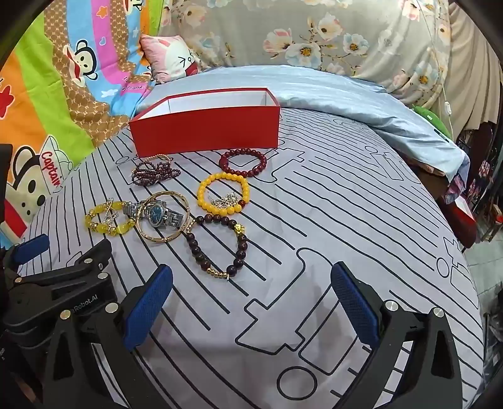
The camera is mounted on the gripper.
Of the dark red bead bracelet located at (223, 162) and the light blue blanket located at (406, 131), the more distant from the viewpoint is the light blue blanket.
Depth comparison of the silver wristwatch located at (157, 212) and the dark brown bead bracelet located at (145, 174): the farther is the dark brown bead bracelet.
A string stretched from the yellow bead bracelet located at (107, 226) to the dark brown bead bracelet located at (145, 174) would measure 0.090 m.
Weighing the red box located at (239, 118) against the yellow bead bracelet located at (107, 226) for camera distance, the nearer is the yellow bead bracelet.
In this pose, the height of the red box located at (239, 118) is 0.065 m.
